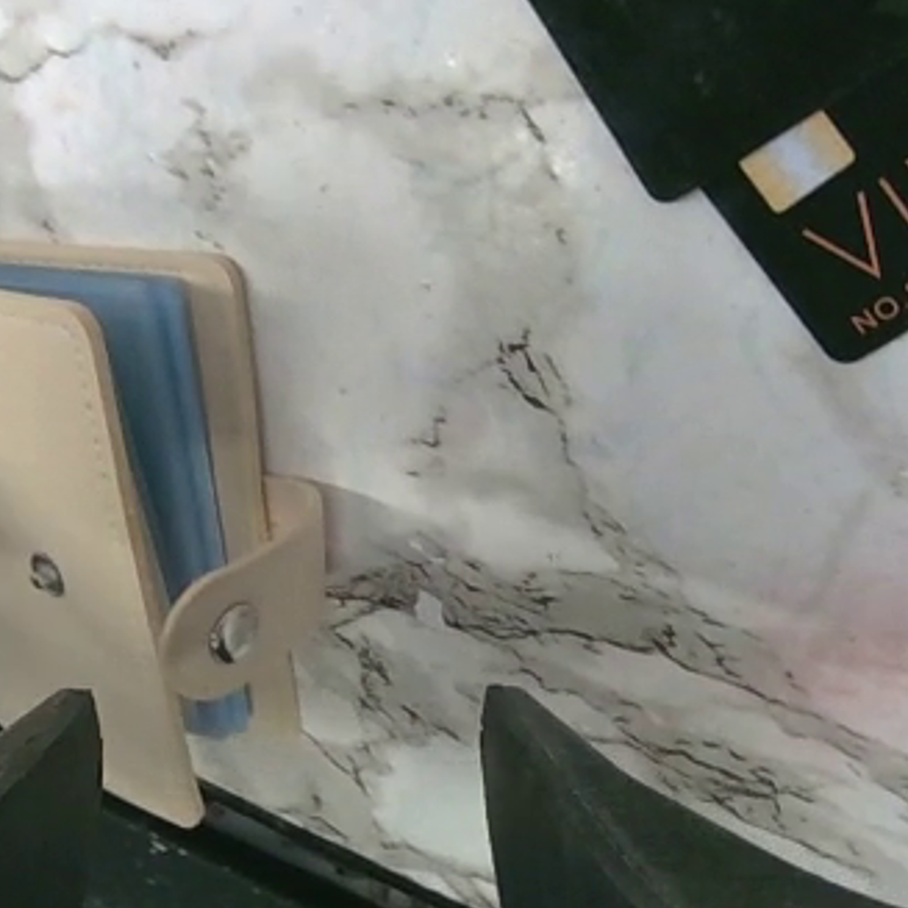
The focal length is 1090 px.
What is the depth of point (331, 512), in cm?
19.7
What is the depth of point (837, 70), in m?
0.126
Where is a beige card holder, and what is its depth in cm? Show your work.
Pixel: (1, 379)
Endpoints: (50, 245), (188, 746)
Apparent span = √((188 − 50)² + (746 − 245)²) = 520 px
Physical span ≈ 9.4 cm
Depth = focal length × physical span ÷ apparent span = 1090 × 9.4 ÷ 520 = 19.7 cm
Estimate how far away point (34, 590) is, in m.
0.204
